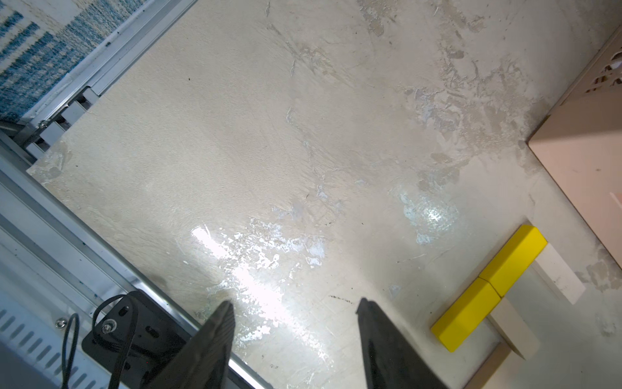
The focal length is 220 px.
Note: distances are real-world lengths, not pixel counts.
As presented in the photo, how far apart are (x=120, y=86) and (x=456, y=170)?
0.391 m

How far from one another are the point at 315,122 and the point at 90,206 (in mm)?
246

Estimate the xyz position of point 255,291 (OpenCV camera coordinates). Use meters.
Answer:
(-0.055, 0.107, 0.245)

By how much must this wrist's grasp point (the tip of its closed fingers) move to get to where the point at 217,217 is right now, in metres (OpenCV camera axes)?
(-0.094, -0.023, 0.142)

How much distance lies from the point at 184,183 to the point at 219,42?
0.476ft

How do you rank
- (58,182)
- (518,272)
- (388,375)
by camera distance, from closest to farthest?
(388,375)
(58,182)
(518,272)

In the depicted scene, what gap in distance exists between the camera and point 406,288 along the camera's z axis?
271 millimetres

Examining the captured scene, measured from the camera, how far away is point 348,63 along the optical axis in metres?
0.253

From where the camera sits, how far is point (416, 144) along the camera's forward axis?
26.7 cm

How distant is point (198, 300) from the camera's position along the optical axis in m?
0.237

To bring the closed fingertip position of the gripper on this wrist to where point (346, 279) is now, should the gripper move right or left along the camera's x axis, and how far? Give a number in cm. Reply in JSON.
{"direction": "right", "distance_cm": 5.0}

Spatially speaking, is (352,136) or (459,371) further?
(459,371)

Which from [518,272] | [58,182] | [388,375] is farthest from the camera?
[518,272]

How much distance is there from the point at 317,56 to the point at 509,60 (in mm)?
253

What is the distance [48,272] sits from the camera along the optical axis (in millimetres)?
215

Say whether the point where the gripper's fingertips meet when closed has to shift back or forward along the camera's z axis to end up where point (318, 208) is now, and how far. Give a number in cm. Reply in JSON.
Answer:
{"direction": "forward", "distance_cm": 15.7}

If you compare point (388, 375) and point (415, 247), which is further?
point (415, 247)

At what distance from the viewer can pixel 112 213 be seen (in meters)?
0.223

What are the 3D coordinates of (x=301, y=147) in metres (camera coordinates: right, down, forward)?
(-0.003, -0.045, 0.248)

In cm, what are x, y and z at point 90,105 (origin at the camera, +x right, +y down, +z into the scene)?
(-21.6, -8.0, 22.0)

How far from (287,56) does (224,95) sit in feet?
0.266

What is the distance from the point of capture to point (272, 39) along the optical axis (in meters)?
0.240

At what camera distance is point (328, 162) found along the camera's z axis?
0.831 feet

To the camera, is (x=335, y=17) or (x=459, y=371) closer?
(x=335, y=17)

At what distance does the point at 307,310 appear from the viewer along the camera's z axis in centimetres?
25.4

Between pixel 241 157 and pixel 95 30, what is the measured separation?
18.2 cm

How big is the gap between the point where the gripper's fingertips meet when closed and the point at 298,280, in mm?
164
